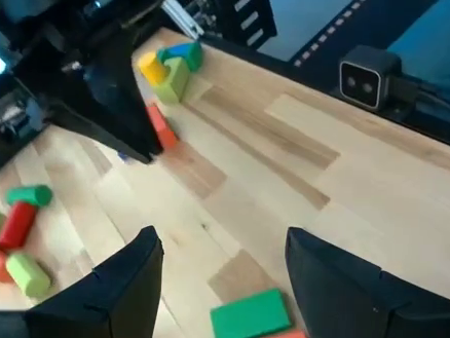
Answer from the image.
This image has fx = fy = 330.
Query: If depth is the z coordinate along the optical axis, pointing away from the lens, is the depth of the red bar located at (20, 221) higher than that of the green block located at (253, 317)?
Result: yes
Query: Viewing this photo on a small screen that starts at the top and scrolls down, which of the red bar or the green block located at (253, 317) comes into view first?
Result: the red bar
Query: Bucketing x into two bins where bin 0 is the left half, which does the red bar fall in, column 1 or column 0?
Result: column 0
Query: Project the centers of the green block located at (253, 317) and the red bar onto the image's horizontal axis. Which end of the resulting interval, left or right, comes from the green block located at (253, 317)?
Result: right
